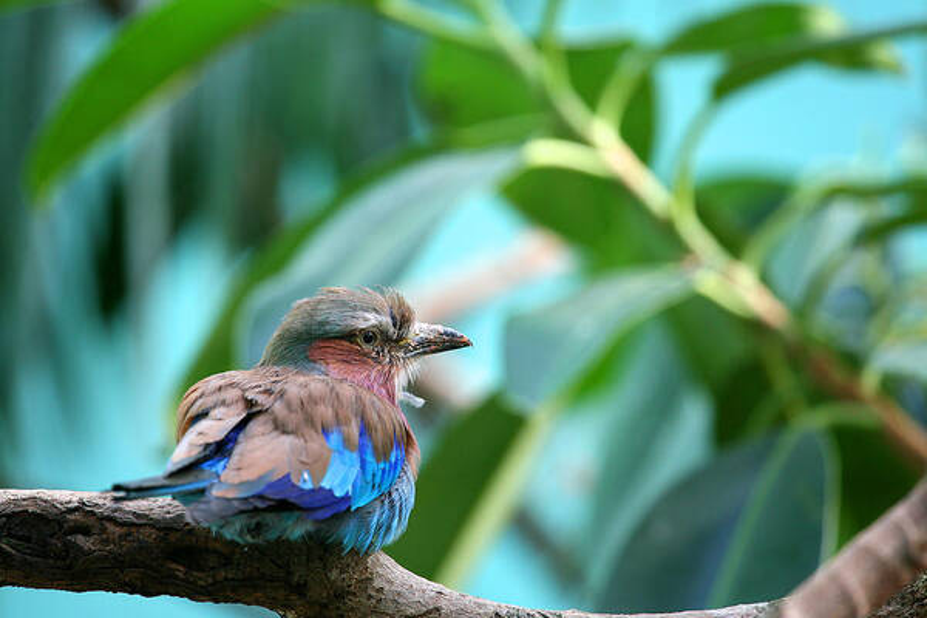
Query: Would you mind estimating how wide the lilac breasted roller at (x=308, y=427) is? Measure in cm.
Result: 7.6 cm
Query: how far away is the blurred green leaf at (x=351, y=241) from the lilac breasted roller at (x=308, y=427)
Measure in cm.
Result: 33.3 cm
Query: What's nearer the camera in this picture, the lilac breasted roller at (x=308, y=427) or the blurred green leaf at (x=351, y=241)?
Result: The lilac breasted roller
